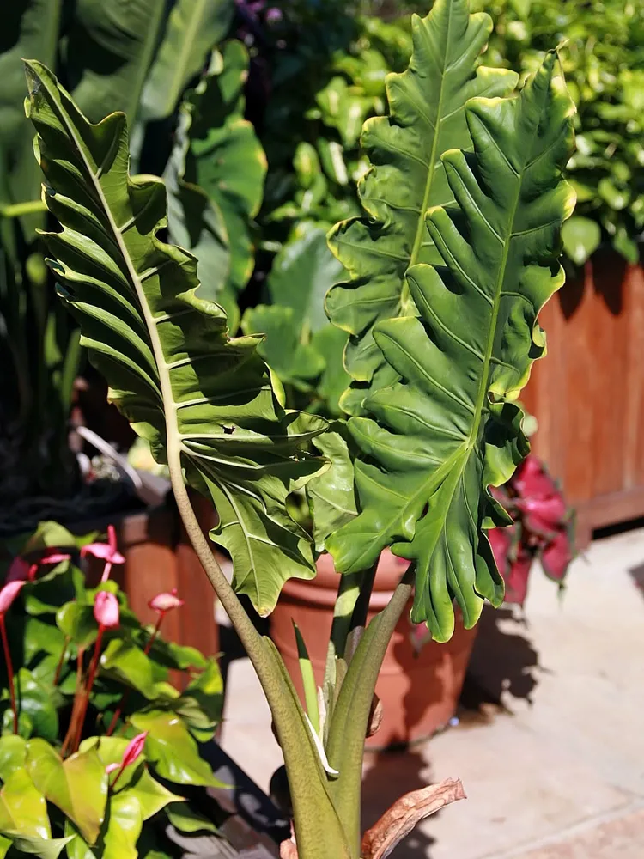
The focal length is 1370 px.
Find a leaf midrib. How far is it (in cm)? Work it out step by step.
Pixel: (142, 300)
Endpoints: (54, 99), (178, 465)
Apparent span = √((178 - 54)² + (465 - 99)²) = 386 px
Actual span ≈ 38.1 cm
Depth = focal length × actual span / apparent span = 1370 × 38.1 / 386 = 135.2 cm
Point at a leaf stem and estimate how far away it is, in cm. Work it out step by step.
Pixel: (88, 686)
Endpoints: (75, 751), (102, 624)
Apparent span = √((102 - 75)² + (751 - 624)²) = 130 px
Actual span ≈ 15.7 cm
Depth = focal length × actual span / apparent span = 1370 × 15.7 / 130 = 165.5 cm
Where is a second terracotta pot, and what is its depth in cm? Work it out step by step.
Pixel: (401, 669)
Endpoints: (284, 585), (454, 709)
Apparent span = √((454 - 284)² + (709 - 585)²) = 210 px
Actual span ≈ 32.9 cm
Depth = focal length × actual span / apparent span = 1370 × 32.9 / 210 = 214.6 cm
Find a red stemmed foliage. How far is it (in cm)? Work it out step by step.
Pixel: (532, 529)
Endpoints: (522, 603), (536, 457)
Apparent span = √((536 - 522)² + (603 - 457)²) = 147 px
Actual span ≈ 22.3 cm
Depth = focal length × actual span / apparent span = 1370 × 22.3 / 147 = 207.8 cm
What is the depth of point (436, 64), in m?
1.468
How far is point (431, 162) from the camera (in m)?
1.499
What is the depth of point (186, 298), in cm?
126.8
